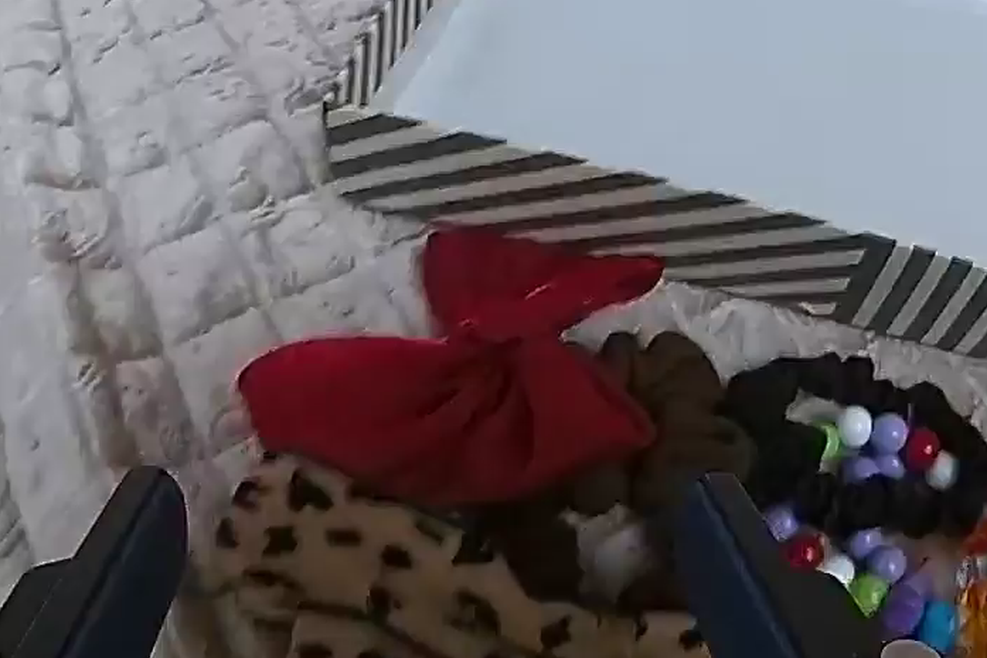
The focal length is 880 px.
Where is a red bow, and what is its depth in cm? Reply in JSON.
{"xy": [482, 413], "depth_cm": 17.7}
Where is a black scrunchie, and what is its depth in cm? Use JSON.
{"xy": [829, 503], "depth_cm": 17.2}
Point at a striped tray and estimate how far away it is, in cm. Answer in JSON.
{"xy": [404, 164], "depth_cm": 23.5}
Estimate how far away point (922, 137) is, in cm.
26.9
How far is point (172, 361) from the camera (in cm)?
22.1
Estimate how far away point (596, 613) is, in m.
0.153
